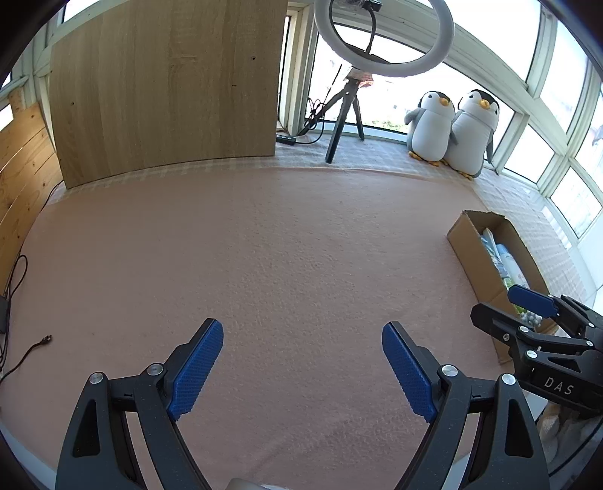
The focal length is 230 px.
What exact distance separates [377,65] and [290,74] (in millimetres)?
195

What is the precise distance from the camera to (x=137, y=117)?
30.6 centimetres

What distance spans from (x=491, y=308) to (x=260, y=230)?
0.283m

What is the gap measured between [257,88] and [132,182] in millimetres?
305

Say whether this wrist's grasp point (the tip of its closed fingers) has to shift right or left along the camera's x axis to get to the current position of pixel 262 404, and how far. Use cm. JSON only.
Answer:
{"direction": "left", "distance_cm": 3.9}

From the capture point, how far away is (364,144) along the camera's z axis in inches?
21.53

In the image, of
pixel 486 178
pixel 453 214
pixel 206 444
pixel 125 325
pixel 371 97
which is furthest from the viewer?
pixel 486 178

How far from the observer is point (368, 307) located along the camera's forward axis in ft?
0.870

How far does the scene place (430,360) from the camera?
0.249ft

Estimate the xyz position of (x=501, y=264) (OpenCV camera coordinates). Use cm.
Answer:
(33.2, 1.3, 28.4)

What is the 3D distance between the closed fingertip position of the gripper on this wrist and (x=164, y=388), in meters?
0.086

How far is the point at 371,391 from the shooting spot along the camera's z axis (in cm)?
20.5

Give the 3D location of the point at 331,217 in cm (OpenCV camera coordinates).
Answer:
(4.3, -6.1, 34.9)

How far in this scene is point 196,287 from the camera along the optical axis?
0.253m

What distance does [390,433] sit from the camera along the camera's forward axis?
0.578 feet

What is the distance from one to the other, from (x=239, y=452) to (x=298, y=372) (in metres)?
0.105

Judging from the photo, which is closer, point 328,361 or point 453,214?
point 328,361

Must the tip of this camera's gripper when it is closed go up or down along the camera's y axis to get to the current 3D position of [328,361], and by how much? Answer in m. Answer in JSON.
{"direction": "down", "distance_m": 0.073}

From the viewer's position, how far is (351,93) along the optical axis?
39.3 cm

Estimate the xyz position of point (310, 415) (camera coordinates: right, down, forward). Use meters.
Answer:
(0.007, 0.152, 0.186)

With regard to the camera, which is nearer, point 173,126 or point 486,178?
point 173,126

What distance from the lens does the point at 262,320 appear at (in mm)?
241

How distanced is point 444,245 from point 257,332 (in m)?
0.333

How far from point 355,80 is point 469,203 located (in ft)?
1.289

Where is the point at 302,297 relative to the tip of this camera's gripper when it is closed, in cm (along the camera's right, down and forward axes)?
(0.0, 1.2, 13.3)

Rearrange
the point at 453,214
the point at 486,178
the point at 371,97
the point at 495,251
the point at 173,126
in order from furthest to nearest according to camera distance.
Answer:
the point at 486,178 → the point at 371,97 → the point at 453,214 → the point at 173,126 → the point at 495,251

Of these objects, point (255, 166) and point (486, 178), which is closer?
point (255, 166)
